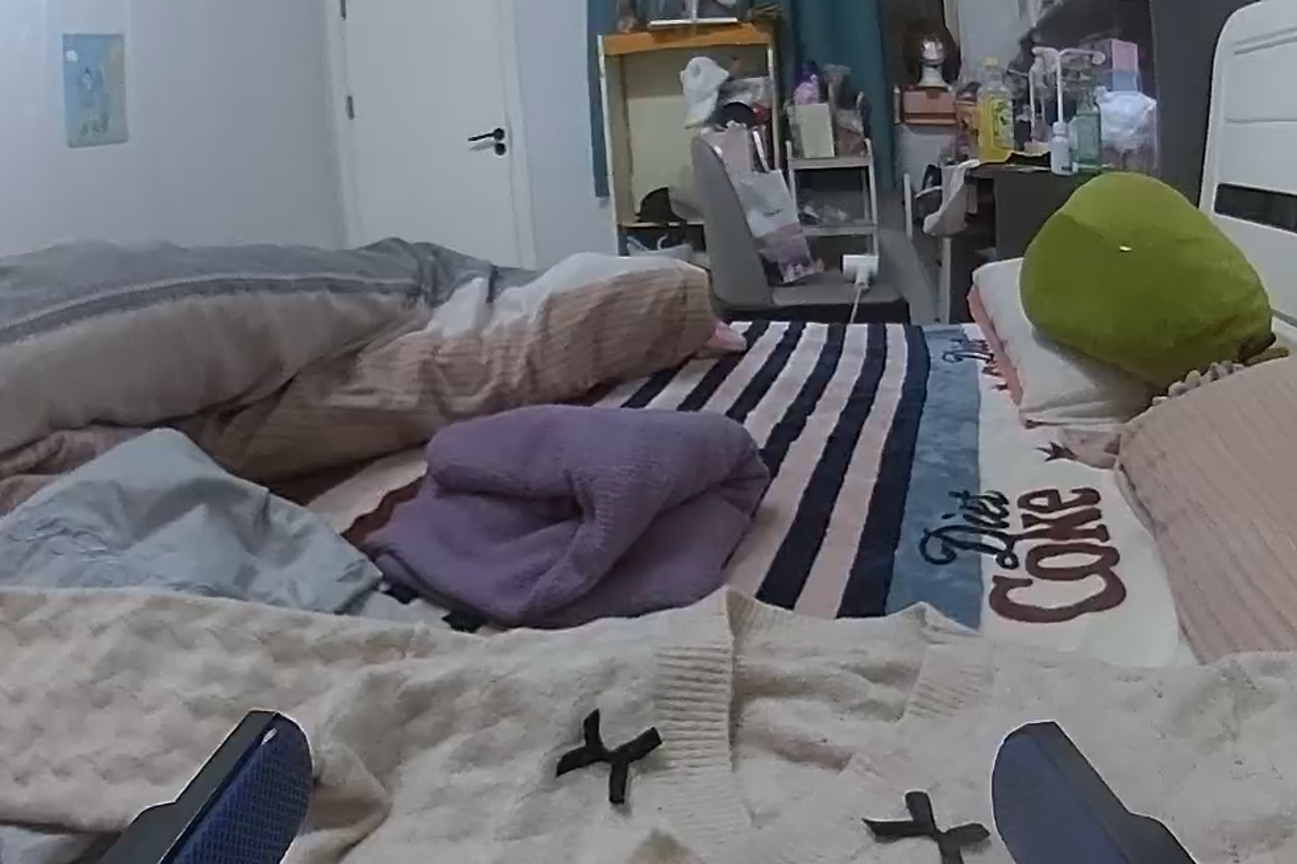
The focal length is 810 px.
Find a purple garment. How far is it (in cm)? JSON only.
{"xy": [544, 518], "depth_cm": 61.5}
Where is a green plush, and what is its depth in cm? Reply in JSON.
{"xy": [1137, 279], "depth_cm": 76.3}
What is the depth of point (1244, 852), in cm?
25.0
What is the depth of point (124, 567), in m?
0.459
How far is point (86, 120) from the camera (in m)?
2.125
